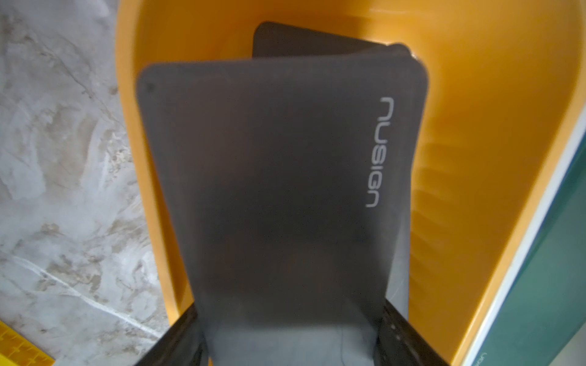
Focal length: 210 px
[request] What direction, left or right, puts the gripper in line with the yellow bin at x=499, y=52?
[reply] It's right for the yellow bin at x=499, y=52.
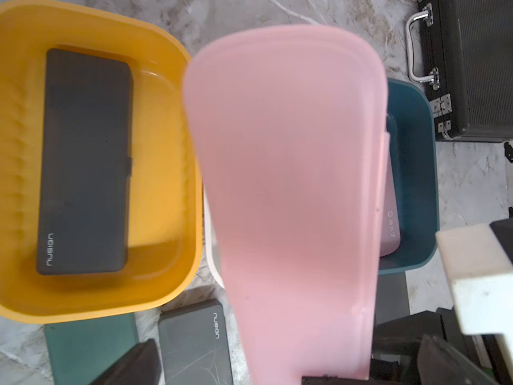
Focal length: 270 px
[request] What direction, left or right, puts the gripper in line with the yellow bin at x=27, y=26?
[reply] It's left for the yellow bin at x=27, y=26.
